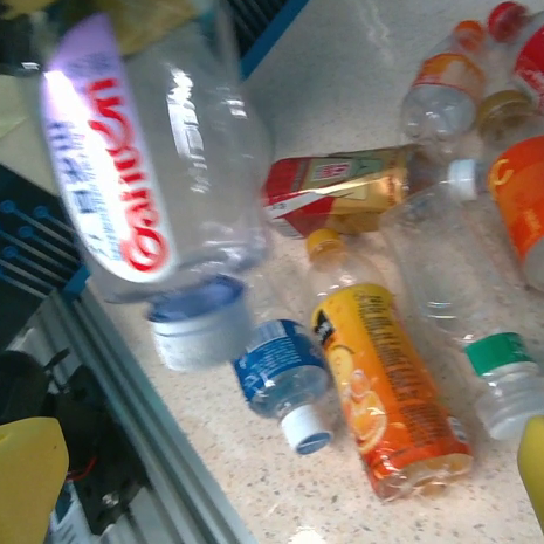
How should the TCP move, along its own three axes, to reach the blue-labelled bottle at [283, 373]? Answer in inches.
0.1 in left, then 5.1 in down, then 7.1 in forward

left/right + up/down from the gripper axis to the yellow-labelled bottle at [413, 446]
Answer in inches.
2.6 in right, then 4.5 in down

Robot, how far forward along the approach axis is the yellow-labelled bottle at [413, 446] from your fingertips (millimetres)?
~103 mm

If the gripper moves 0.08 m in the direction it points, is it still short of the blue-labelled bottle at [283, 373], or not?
Yes

